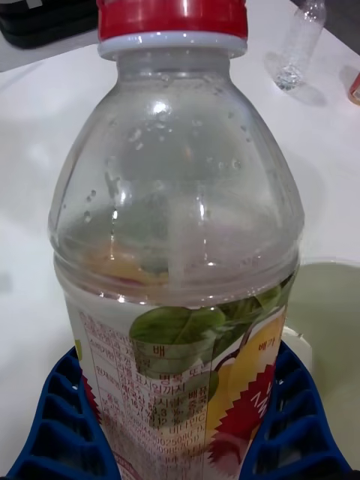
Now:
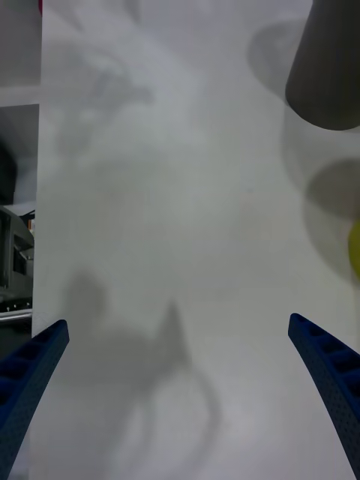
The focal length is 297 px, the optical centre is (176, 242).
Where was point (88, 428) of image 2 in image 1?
out of view
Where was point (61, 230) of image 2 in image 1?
out of view
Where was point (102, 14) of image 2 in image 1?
out of view
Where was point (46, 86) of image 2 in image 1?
out of view
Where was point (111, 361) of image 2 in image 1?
out of view
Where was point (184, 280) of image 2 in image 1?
out of view
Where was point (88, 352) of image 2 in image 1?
out of view
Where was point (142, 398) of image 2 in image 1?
out of view
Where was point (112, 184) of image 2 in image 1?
out of view
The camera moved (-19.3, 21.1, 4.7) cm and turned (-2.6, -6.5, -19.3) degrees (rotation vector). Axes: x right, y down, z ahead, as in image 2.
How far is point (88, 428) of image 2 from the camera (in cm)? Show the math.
Same point in image 1: out of view, so can't triangulate
Estimated depth ≈ 30.6 cm
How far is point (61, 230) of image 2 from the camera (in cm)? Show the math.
Same point in image 1: out of view, so can't triangulate
Estimated depth ≈ 38.6 cm
